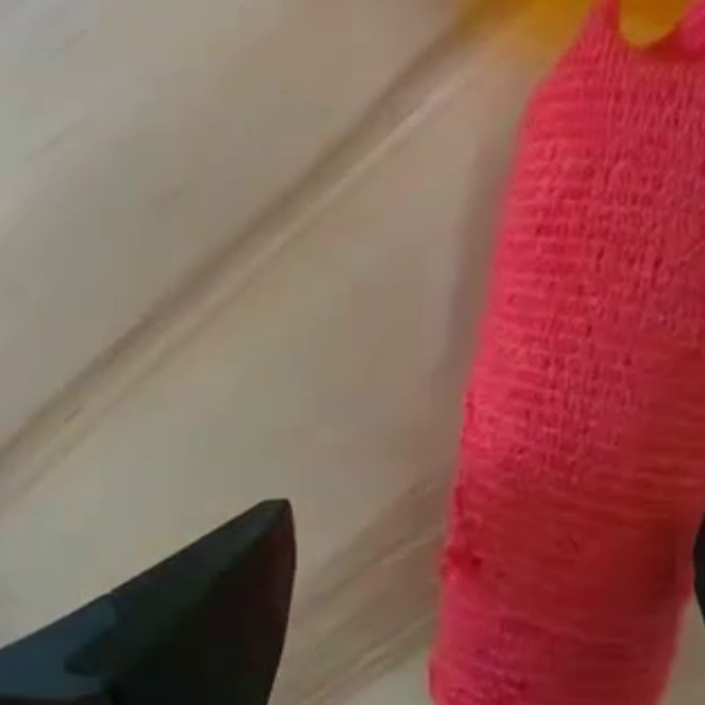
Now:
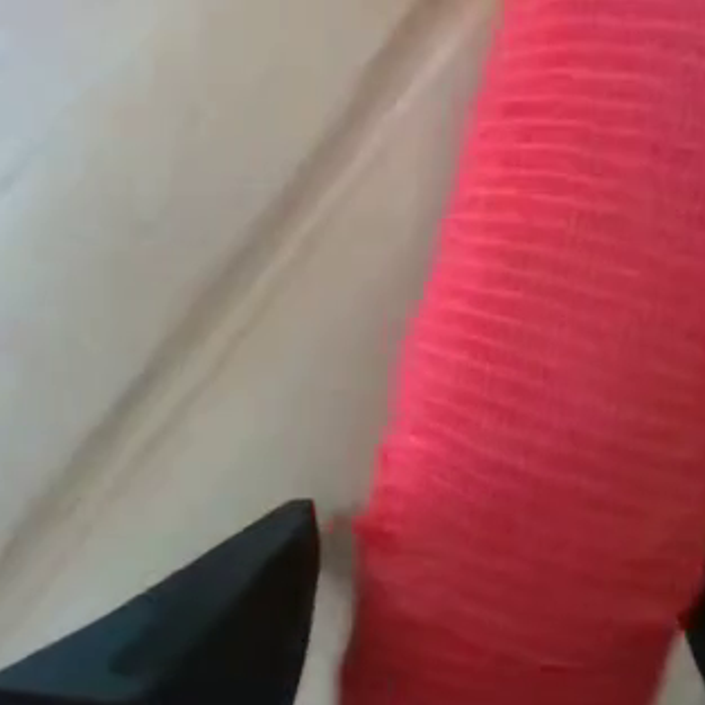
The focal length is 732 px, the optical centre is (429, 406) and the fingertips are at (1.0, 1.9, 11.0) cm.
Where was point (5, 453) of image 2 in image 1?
[25, 363]
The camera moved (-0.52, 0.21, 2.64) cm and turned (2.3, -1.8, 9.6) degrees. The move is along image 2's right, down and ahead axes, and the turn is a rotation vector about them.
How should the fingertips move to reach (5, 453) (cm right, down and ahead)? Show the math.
Same point in image 1: (25, 363)
Lens distortion: small
Without the rotation = (25, 363) rotated by (-2.3, 1.8, -9.6) degrees = (55, 458)
Parallax in x = 55 - 5 = 50 px
Pixels from centre = 55 - 429 = -374 px
Depth = (focal length * move right - pixels from centre * move ahead) / parallax = (732 * (-0.52) - (-374) * 2.64) / 50 = (-380.64 - (-987.36)) / 50 = 606.72 / 50 = 12.1 cm
Right of the camera = (x - centre x) * depth / focal length = (5 - 429) * 12.1 / 732 = -7.0 cm
Down from the camera = (y - centre y) * depth / focal length = (453 - 406) * 12.1 / 732 = 0.8 cm
Offset = (right, down, depth) - fingertips = (-7.0, 0.8, 12.1) - (1.0, 1.9, 11.0) = (-8.0, -1.1, 1.1) cm
Would closing now pinch that exact spot? no
